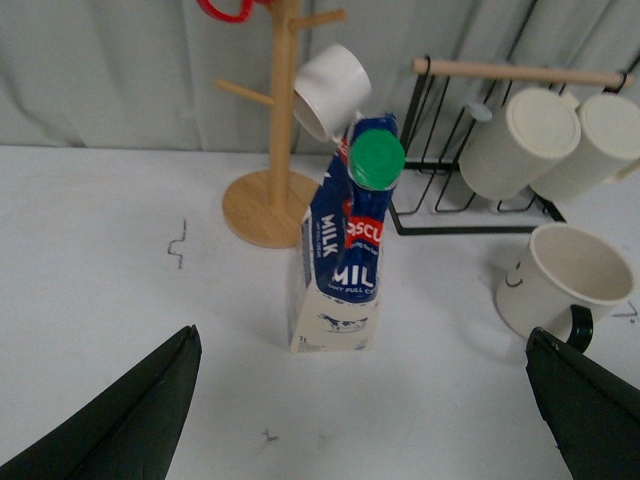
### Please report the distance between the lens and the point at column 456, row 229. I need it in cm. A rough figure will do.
48 centimetres from the camera.

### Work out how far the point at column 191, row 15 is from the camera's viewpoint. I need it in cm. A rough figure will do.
Close to 38 centimetres.

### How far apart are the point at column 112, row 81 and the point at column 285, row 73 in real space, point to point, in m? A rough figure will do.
~0.22 metres

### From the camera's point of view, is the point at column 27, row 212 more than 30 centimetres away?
Yep.

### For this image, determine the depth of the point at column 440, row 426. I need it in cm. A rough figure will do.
33 centimetres, roughly.

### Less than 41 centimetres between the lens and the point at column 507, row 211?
Nope.

